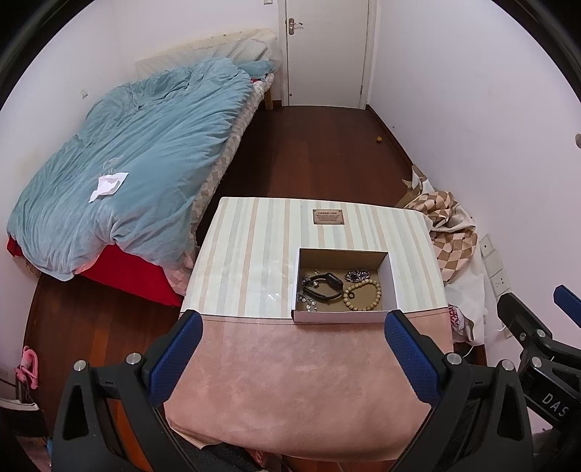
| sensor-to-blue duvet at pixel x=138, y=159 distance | 0.456 m. |
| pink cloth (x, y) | x=301, y=378 |
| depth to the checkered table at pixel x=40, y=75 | Checkered table not visible. |
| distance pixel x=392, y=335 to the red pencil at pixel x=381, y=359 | No red pencil visible. |
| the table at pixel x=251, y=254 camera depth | 0.483 m. |
